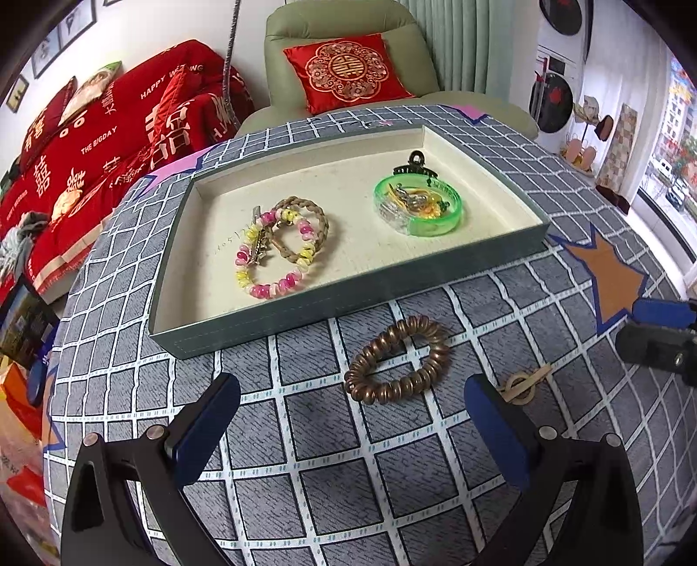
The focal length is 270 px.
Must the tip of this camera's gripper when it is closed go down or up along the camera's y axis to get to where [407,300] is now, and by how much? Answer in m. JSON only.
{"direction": "up", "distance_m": 0.033}

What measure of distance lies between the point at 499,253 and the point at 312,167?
0.725 ft

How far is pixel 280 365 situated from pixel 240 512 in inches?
3.59

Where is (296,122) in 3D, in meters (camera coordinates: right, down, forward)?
(-0.102, -0.323, 0.412)

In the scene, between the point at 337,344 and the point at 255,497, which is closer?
the point at 255,497

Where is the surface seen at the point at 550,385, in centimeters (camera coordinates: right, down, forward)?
(12.1, 5.3, 12.4)

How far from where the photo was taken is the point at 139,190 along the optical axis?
353mm

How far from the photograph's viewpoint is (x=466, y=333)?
0.150 m

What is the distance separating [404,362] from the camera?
0.145m

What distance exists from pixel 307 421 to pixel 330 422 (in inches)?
0.48

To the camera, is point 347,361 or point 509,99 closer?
point 347,361

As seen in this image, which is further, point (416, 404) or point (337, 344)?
point (337, 344)

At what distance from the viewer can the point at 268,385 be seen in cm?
14.1

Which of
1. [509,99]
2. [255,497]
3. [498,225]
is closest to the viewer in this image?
[255,497]

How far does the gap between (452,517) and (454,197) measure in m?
0.230

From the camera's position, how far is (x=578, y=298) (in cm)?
15.5

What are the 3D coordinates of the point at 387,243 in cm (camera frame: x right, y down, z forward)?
(2.7, -4.0, 19.6)

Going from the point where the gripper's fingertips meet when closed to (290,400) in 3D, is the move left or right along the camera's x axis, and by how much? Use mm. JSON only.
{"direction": "left", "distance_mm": 33}

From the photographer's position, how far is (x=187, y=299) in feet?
0.584

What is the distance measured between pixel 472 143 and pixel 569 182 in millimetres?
157

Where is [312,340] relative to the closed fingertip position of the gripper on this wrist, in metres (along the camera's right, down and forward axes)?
(-0.023, -0.010, 0.026)

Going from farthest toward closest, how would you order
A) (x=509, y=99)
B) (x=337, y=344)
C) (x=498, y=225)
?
(x=509, y=99)
(x=498, y=225)
(x=337, y=344)

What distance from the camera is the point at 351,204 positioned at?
0.747ft

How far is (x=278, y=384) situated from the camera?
0.141m

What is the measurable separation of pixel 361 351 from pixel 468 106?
60.5 cm

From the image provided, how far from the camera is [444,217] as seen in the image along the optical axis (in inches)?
7.51

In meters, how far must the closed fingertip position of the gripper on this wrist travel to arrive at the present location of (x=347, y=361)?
0.017
